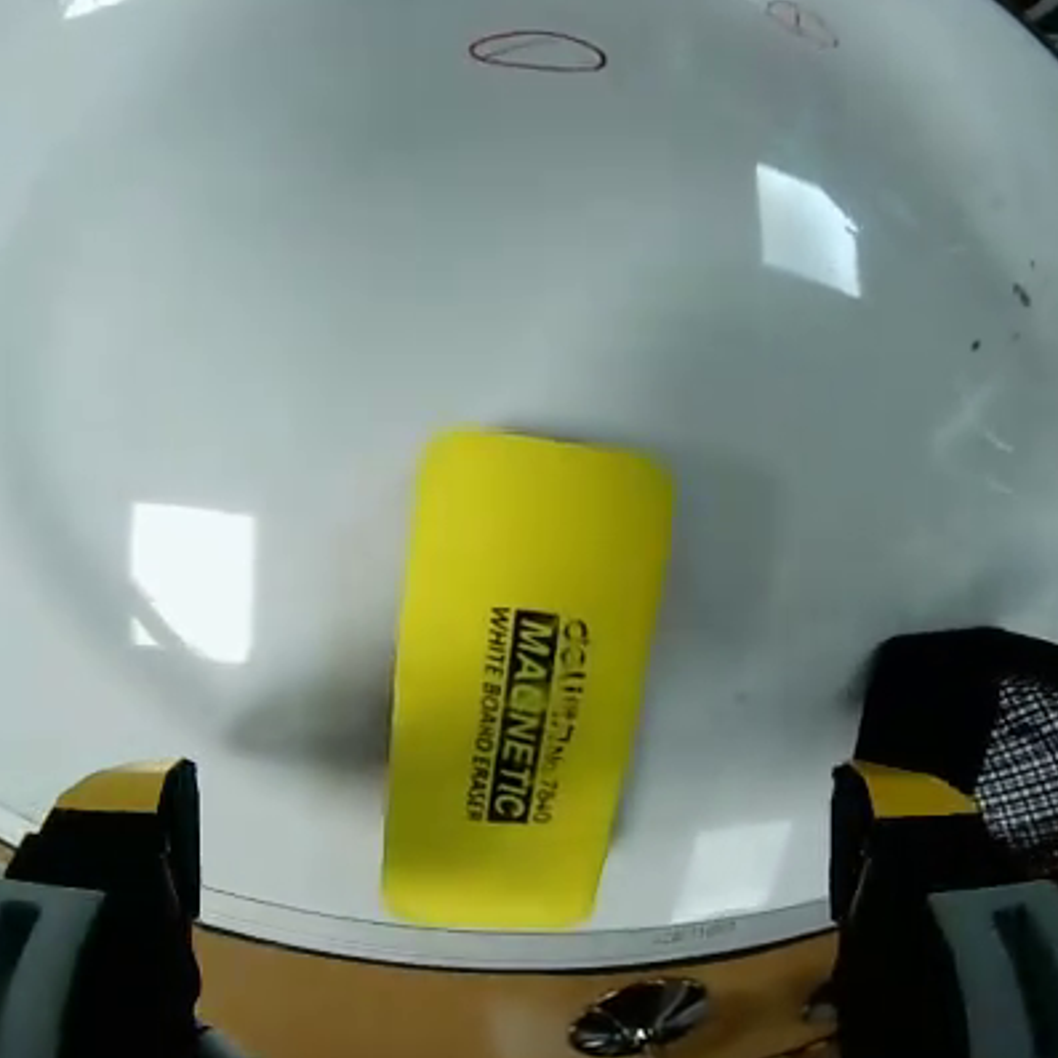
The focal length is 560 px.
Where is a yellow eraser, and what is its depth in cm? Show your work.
Position in the image: (539, 536)
Endpoints: (396, 669), (642, 702)
Size in the image = sqrt((642 - 396)^2 + (702 - 669)^2) = 248 px
Actual size ≈ 4.8 cm
Distance = focal length * actual size / size in the image = 560 * 4.8 / 248 = 10.8 cm
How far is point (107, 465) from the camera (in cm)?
11.7
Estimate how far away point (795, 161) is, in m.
0.132
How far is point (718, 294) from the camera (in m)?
0.131
